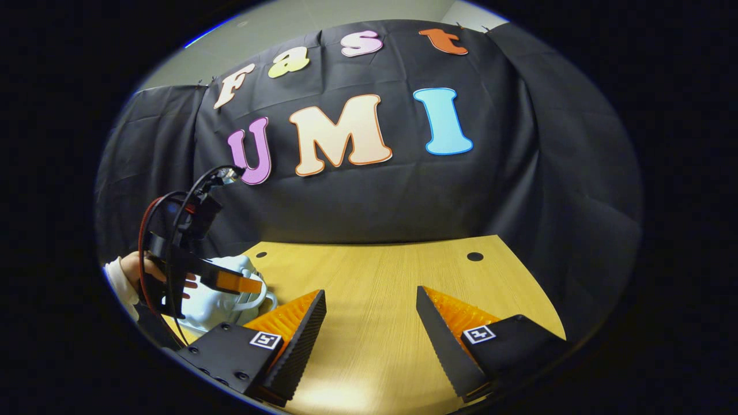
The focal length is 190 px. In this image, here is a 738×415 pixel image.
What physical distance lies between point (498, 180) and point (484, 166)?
100mm

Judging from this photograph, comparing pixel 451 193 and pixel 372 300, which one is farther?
pixel 451 193

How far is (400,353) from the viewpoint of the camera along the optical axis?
262mm

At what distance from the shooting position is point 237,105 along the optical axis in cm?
60.8

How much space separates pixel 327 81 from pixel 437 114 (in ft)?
1.541

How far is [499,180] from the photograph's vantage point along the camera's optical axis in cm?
61.3

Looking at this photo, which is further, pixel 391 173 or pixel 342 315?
pixel 391 173

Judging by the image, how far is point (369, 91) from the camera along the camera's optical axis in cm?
56.6

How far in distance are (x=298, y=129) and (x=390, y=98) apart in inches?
14.63

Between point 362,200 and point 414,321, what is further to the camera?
point 362,200

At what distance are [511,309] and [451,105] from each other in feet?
2.495

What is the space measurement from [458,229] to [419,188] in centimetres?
25.5

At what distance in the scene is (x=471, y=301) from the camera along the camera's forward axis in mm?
355

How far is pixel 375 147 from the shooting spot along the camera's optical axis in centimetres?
61.2

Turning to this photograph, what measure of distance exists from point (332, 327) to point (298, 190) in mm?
558

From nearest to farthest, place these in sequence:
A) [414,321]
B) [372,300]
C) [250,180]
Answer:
[414,321] → [372,300] → [250,180]

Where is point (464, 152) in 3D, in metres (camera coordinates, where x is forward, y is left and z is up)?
(0.586, -0.343, 0.253)

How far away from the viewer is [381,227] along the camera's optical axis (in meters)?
0.709

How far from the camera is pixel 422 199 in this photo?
0.654 metres

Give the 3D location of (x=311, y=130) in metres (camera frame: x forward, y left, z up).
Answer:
(0.616, 0.223, 0.355)

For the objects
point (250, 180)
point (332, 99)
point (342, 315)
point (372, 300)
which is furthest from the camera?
point (250, 180)

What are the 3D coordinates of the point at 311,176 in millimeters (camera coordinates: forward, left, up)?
(661, 220, 156)

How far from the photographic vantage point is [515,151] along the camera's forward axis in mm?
561
